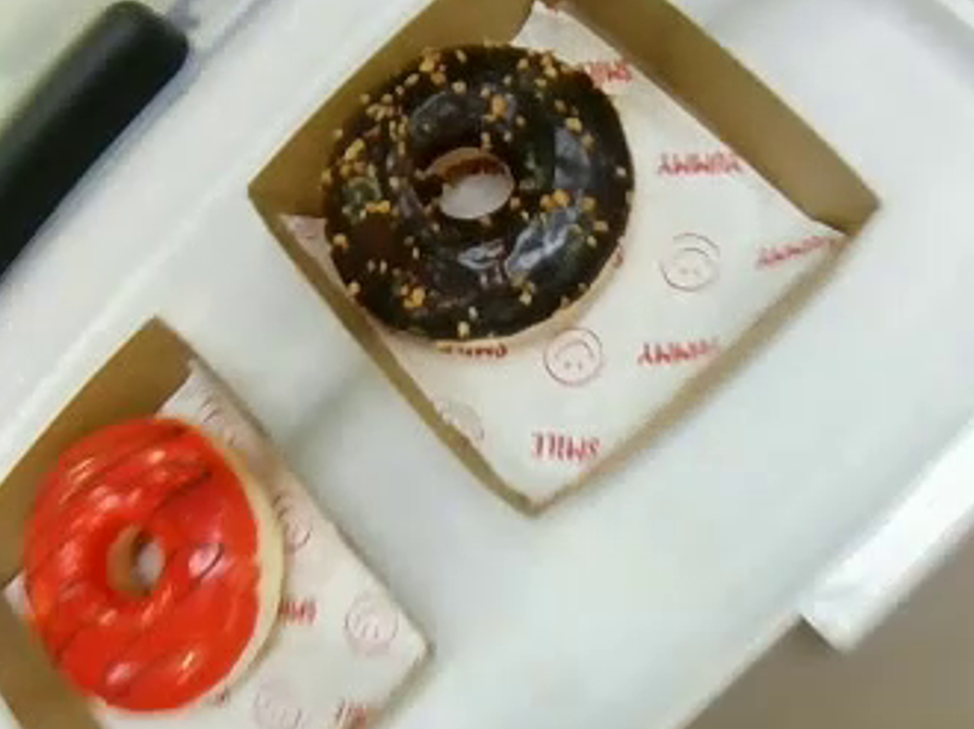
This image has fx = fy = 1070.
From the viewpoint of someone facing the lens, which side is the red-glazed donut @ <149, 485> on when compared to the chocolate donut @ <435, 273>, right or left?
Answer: right
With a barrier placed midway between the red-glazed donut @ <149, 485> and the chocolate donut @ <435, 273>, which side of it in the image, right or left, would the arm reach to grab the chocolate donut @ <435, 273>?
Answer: right
